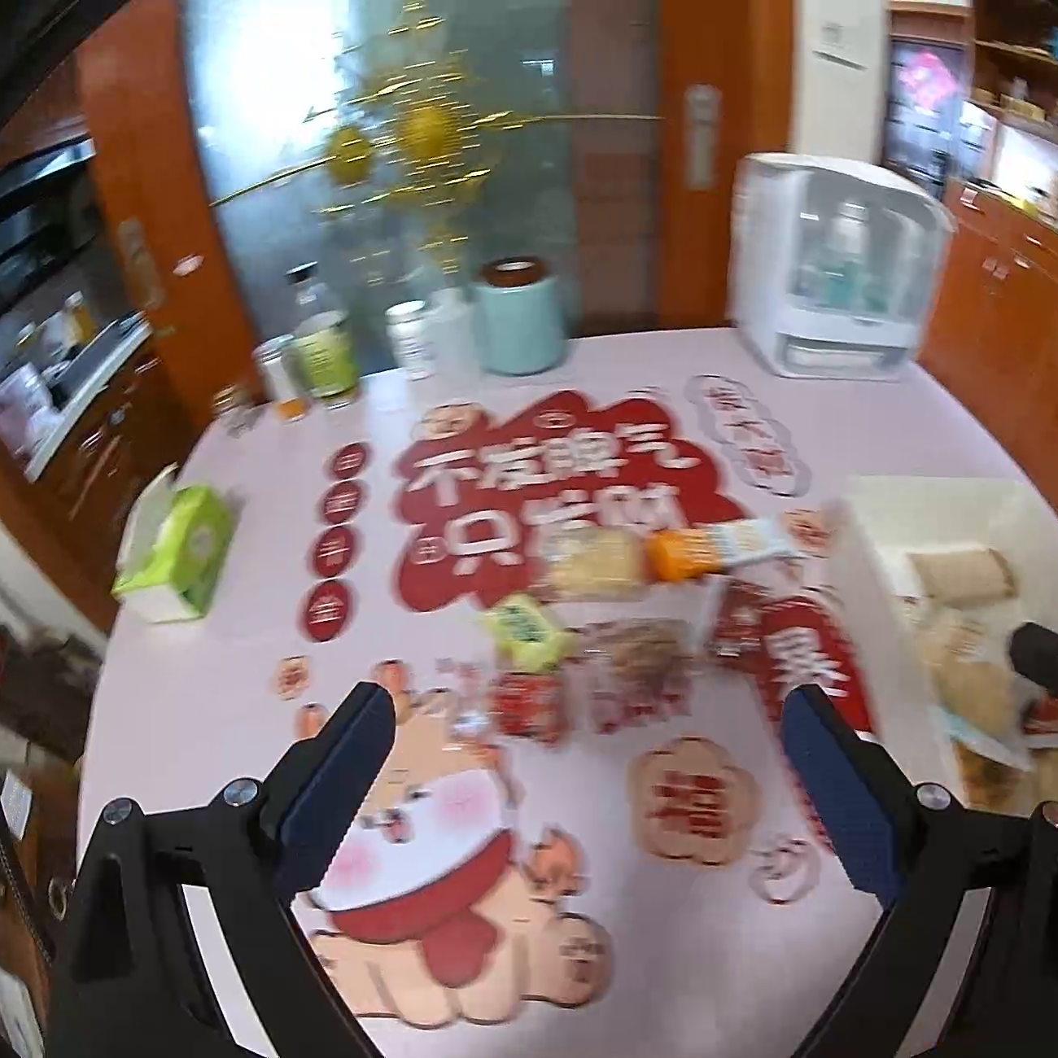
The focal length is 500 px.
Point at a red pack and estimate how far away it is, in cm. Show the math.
Position in the image: (533, 701)
Opposite edges: (491, 711), (567, 709)
Apparent size = √((567 − 491)² + (711 − 709)²) = 76 px
Actual size ≈ 5.1 cm
Depth = focal length × actual size ÷ apparent size = 500 × 5.1 ÷ 76 = 33.6 cm
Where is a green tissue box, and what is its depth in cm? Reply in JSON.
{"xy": [179, 554], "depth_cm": 36.0}
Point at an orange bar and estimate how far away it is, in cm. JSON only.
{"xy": [708, 550], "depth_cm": 39.9}
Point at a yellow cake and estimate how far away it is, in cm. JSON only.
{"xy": [590, 562], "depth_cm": 38.3}
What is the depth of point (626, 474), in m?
0.486
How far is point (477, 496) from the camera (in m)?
0.474
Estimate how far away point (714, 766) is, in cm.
30.6
